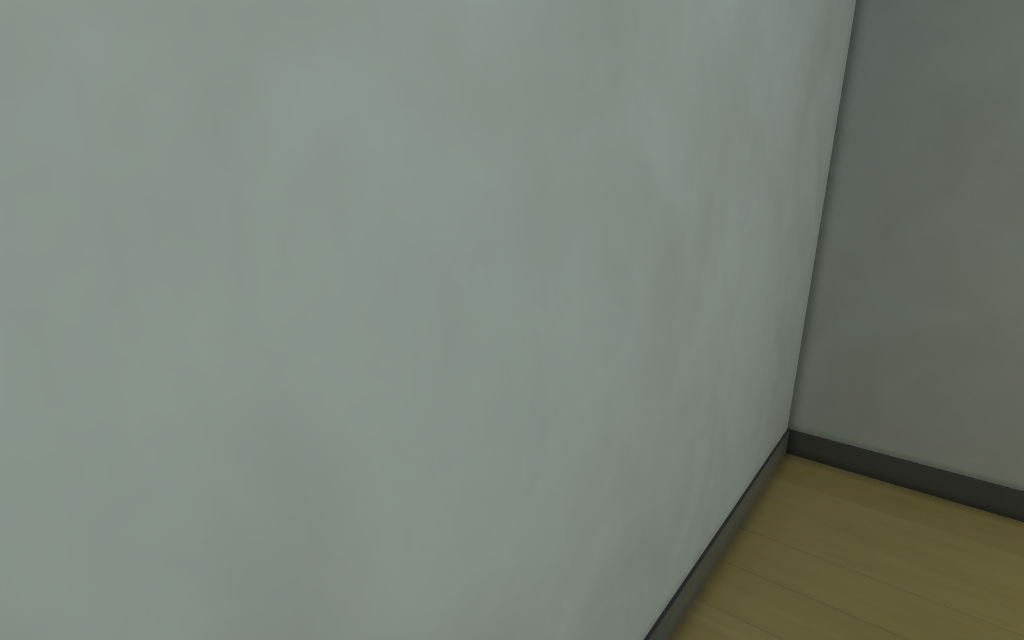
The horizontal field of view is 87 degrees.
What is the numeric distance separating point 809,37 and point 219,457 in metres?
1.590

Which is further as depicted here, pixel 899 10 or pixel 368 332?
pixel 899 10

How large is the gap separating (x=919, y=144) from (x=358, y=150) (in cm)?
197.6

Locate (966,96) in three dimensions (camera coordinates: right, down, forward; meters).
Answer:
(1.364, -0.671, 1.632)

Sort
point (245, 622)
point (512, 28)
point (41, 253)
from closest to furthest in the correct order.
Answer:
point (41, 253)
point (245, 622)
point (512, 28)

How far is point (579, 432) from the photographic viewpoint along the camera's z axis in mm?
746

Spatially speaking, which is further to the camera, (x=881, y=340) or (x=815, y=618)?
(x=881, y=340)

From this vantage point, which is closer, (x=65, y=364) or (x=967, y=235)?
(x=65, y=364)

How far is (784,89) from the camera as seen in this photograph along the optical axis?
1263 mm

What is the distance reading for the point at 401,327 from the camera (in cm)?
45.8

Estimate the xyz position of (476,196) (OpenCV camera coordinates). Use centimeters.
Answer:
(-3.3, -11.4, 50.3)

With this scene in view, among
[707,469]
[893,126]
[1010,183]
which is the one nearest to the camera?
[707,469]

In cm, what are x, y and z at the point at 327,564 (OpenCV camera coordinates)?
(-14.9, 19.7, 43.9)

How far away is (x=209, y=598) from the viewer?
36.5 centimetres

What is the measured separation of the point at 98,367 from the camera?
0.959 feet

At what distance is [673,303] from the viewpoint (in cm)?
94.1

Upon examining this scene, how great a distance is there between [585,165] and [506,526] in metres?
0.436

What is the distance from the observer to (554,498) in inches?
28.44

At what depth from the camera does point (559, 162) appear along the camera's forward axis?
599 millimetres

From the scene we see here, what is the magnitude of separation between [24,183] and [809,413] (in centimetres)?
230.5

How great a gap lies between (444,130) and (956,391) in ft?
6.709

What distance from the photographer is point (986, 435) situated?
1752 mm

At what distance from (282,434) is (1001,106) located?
211.7 cm
